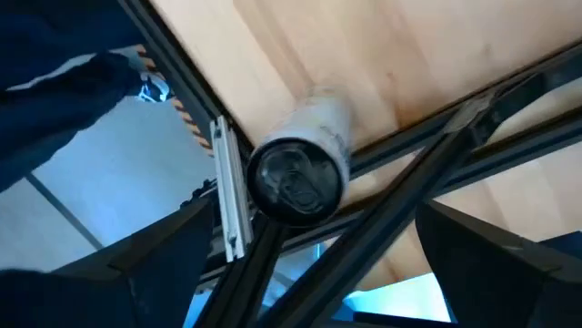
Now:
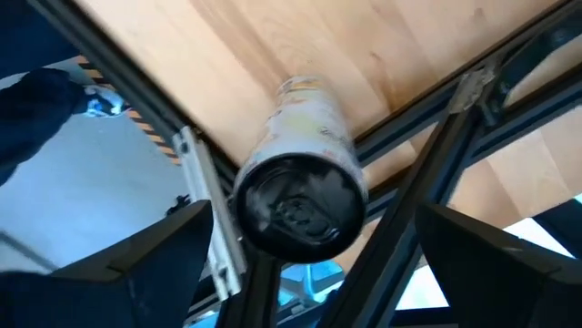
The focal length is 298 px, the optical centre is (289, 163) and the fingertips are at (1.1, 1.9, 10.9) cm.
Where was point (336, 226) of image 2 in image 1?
[321, 201]
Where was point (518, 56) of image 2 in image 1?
[515, 90]
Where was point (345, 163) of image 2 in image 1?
[332, 151]
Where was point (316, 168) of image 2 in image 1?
[310, 152]
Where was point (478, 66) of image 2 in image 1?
[480, 96]
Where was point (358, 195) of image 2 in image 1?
[339, 178]
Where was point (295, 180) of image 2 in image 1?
[294, 159]
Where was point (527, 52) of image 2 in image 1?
[524, 88]
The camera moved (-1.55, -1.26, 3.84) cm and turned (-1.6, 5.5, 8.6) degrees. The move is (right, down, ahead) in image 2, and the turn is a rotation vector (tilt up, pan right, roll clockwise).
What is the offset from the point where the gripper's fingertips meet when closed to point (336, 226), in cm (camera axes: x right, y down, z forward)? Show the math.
In image 1: (321, 201)
Lens distortion: small
Corrected for the turn = (321, 201) rotated by (1.6, -5.5, -8.6) degrees = (297, 189)
Parallax in x = 297 - 336 = -39 px
Pixels from centre = 297 - 289 = 8 px
Depth = (focal length * move right - pixels from centre * move ahead) / parallax = (298 * (-1.55) - 8 * 3.84) / (-39) = (-461.9 - 30.72) / (-39) = -492.62 / (-39) = 12.6 cm
Right of the camera = (x - centre x) * depth / focal length = (336 - 289) * 12.6 / 298 = 2.0 cm
Down from the camera = (y - centre y) * depth / focal length = (226 - 163) * 12.6 / 298 = 2.7 cm
Offset = (right, down, depth) - fingertips = (2.0, 2.7, 12.6) - (1.1, 1.9, 10.9) = (0.9, 0.8, 1.7) cm
If I closed now, would that point be between the fingertips? maybe
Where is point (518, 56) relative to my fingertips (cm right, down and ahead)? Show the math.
In image 1: (515, 90)
Lens distortion: small
Corrected for the turn = (515, 90) rotated by (1.6, -5.5, -8.6) degrees = (462, 57)
Parallax in x = 462 - 518 = -56 px
Pixels from centre = 462 - 289 = 173 px
Depth = (focal length * move right - pixels from centre * move ahead) / parallax = (298 * (-1.55) - 173 * 3.84) / (-56) = (-461.9 - 664.32) / (-56) = -1126.22 / (-56) = 20.1 cm
Right of the camera ≈ 15.7 cm
Down from the camera ≈ -7.4 cm
Offset = (right, down, depth) - fingertips = (15.7, -7.4, 20.1) - (1.1, 1.9, 10.9) = (14.6, -9.3, 9.2) cm
If I closed now, would that point be between the fingertips? no
